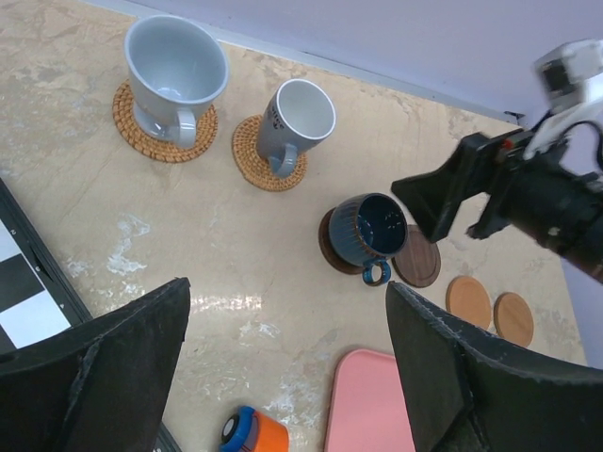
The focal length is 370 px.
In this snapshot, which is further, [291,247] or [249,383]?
[291,247]

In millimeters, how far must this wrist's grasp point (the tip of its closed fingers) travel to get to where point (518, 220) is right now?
227

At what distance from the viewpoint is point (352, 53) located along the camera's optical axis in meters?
0.56

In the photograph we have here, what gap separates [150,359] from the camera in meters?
0.11

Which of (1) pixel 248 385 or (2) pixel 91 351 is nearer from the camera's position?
(2) pixel 91 351

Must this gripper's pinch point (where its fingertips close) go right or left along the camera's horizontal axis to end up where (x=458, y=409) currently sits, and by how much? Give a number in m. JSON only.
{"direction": "right", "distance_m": 0.041}

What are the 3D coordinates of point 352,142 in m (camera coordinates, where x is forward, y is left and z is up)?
(0.523, -0.064, 0.123)

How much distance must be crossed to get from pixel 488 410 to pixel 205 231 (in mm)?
353

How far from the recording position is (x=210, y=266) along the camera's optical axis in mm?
382

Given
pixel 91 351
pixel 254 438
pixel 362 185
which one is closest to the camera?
pixel 91 351

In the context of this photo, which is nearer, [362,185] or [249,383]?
[249,383]

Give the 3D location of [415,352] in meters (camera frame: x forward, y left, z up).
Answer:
(0.108, -0.032, -0.037)

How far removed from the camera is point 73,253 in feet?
1.07

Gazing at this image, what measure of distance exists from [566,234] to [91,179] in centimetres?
40.5

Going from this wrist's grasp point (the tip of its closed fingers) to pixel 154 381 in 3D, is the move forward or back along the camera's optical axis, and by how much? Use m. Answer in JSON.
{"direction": "back", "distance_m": 0.037}

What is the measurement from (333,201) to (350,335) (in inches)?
6.63

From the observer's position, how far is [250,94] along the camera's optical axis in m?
0.46

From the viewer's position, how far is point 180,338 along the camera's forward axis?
0.14 meters

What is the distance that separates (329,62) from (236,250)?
1.099ft

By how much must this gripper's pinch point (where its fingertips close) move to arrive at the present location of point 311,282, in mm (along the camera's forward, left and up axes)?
(285, -13, -38)

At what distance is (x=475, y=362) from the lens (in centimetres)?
7.3

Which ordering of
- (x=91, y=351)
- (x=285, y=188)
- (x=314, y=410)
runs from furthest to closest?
1. (x=285, y=188)
2. (x=314, y=410)
3. (x=91, y=351)

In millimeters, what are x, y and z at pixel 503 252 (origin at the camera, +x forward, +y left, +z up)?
(624, -335, -41)

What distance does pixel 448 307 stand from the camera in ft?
1.72

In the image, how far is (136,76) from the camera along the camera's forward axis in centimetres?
29.0

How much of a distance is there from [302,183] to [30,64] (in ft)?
0.99

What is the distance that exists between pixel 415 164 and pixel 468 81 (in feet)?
0.75
